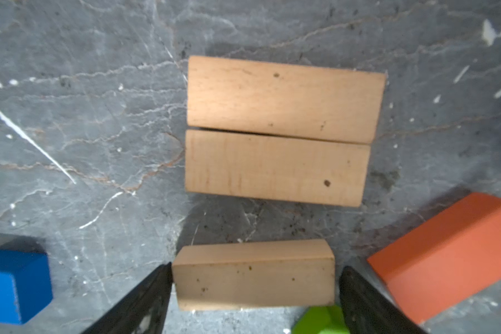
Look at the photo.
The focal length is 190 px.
Query: Which way would you flick the wood block tower at (280, 130), left or right from the camera's view, to shrink its gap to the orange-red slab at (451, 260)?
Result: right
Query: Facing the lens head-on, would the orange-red slab at (451, 260) be off to your right or left?
Result: left
